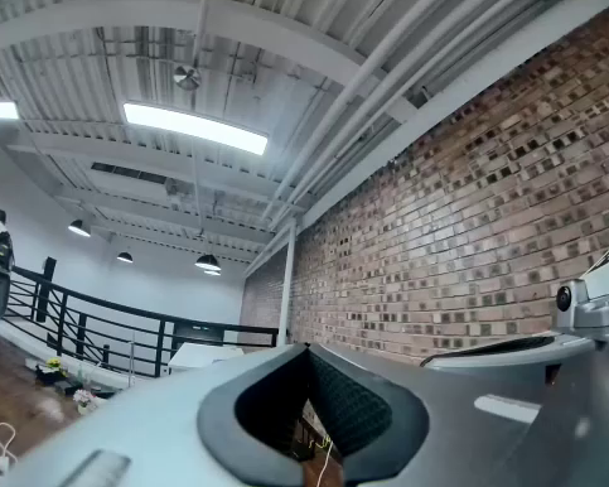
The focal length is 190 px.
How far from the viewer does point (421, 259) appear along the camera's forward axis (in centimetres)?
96.3

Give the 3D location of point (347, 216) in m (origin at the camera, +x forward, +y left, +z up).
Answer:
(1.752, -0.401, 0.257)

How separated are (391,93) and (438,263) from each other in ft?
4.173

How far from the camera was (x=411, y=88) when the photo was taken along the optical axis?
123.5 cm

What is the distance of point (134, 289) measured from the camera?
4.897 m

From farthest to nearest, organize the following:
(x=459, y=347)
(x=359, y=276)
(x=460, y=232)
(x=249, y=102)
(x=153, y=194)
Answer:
(x=153, y=194)
(x=249, y=102)
(x=359, y=276)
(x=460, y=232)
(x=459, y=347)

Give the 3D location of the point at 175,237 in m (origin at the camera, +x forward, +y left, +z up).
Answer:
(5.167, 3.890, 0.200)

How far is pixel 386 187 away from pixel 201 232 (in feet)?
11.018

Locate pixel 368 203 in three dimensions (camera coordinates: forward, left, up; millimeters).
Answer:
(1506, -526, 330)

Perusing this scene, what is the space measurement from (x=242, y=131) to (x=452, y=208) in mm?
1417

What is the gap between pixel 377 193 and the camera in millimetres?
1427

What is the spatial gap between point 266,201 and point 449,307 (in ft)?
7.901

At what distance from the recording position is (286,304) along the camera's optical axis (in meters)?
2.324

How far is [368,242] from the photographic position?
4.614ft

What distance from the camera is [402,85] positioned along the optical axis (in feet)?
3.628

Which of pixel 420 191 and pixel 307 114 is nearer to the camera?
pixel 420 191

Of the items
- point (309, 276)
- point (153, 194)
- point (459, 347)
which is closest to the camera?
point (459, 347)

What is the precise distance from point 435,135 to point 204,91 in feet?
6.426

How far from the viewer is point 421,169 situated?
3.501 ft

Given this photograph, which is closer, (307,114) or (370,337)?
(370,337)

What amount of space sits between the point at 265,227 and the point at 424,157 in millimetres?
3616

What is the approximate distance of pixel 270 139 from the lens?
2.003m

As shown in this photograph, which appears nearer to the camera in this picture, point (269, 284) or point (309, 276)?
point (309, 276)
